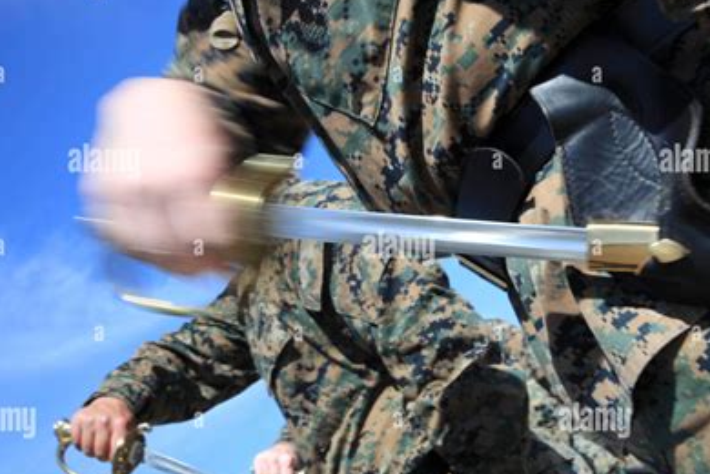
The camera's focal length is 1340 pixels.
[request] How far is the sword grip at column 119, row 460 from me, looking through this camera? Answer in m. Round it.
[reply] about 2.32 m
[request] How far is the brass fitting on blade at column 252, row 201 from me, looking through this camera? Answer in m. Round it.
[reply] about 1.02 m
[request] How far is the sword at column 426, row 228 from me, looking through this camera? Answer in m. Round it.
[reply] about 1.08 m
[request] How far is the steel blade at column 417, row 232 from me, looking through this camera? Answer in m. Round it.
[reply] about 1.08 m
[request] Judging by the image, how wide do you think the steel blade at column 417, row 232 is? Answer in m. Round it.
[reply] about 0.02 m
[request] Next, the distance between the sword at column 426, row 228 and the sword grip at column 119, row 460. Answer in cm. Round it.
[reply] about 139 cm
